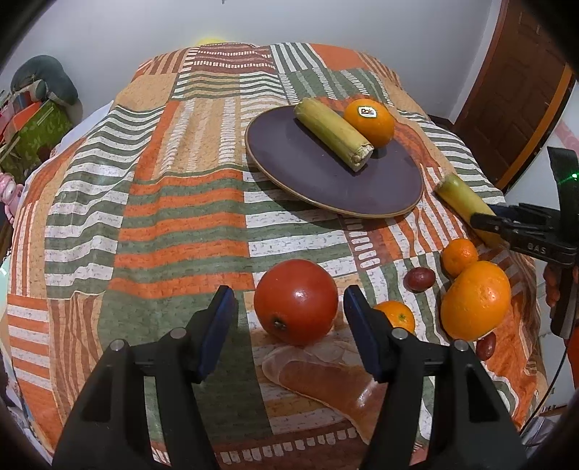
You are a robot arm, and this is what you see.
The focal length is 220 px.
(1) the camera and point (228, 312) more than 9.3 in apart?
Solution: no
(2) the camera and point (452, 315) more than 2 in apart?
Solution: yes
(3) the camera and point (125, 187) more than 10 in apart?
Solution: no
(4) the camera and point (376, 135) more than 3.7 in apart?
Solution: yes
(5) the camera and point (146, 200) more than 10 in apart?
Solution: no
